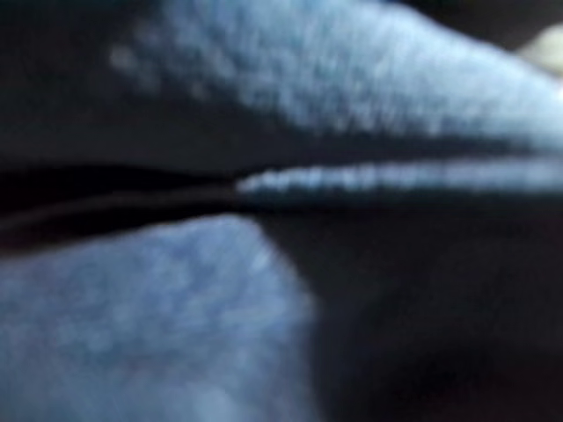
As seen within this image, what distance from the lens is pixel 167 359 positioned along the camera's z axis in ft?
0.18

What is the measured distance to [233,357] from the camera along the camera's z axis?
5.8cm

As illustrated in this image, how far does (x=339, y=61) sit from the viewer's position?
5.4cm

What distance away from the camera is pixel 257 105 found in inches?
2.22

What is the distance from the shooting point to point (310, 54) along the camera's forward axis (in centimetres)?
5.4

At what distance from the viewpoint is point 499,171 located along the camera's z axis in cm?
5.4

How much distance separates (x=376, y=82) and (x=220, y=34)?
3.1cm

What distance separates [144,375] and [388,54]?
8.0cm

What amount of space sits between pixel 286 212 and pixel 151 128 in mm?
32

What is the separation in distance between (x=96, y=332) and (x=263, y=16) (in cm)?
7.1

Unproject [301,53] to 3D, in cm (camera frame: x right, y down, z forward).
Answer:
(0.3, -3.4, 5.4)

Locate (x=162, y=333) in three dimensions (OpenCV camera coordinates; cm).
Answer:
(-2.7, 2.3, 5.8)

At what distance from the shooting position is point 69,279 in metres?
0.06

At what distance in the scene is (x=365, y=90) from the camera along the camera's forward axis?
2.14 inches

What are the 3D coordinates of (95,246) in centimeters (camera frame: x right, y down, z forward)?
(-4.2, 0.4, 6.0)

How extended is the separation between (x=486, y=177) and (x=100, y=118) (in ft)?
0.25

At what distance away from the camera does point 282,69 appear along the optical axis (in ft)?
0.18

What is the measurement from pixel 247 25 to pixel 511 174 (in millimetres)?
58
